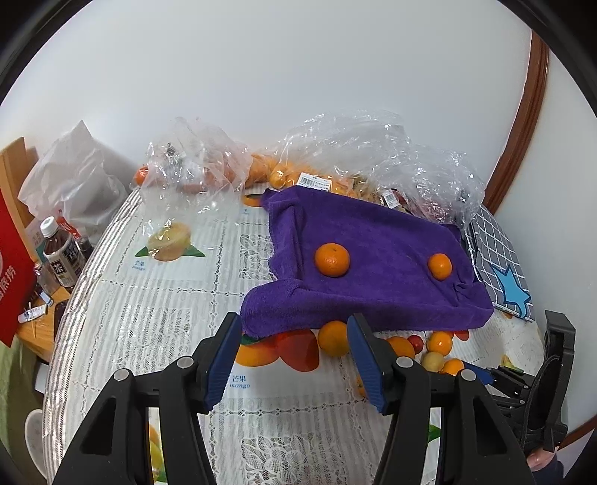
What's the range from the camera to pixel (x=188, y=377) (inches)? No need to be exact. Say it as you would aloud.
Three inches
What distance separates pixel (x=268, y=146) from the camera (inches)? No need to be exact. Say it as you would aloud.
Sixteen inches
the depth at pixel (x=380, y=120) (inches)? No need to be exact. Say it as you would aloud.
Twelve inches
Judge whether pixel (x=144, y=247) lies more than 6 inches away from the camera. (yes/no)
Yes
